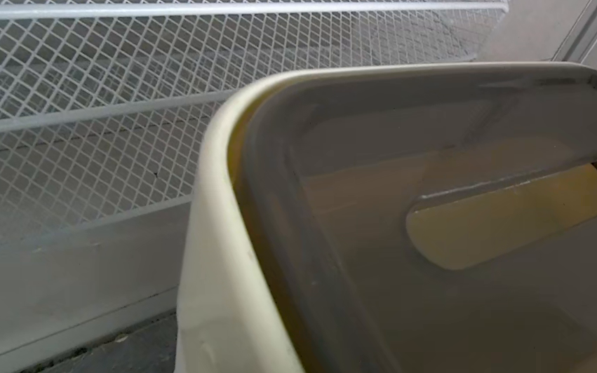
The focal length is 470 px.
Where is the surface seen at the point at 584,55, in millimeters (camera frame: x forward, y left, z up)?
(646, -445, 194)

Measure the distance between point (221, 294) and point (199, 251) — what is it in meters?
0.01

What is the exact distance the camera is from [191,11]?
20.4cm

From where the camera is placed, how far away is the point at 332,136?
124mm

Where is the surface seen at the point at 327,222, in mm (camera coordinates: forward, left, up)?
(107, -7, -7)

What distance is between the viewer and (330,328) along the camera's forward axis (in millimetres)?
88

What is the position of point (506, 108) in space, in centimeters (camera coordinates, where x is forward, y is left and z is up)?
(15.3, -7.3, 2.6)

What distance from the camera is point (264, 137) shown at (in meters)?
0.11

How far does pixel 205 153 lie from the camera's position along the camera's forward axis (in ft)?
0.37

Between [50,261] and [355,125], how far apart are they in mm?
423

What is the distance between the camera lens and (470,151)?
0.14 metres

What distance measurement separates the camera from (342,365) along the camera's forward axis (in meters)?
0.08

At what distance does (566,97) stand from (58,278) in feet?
1.53

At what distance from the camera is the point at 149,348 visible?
21.28 inches

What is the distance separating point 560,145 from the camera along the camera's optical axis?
0.15 meters
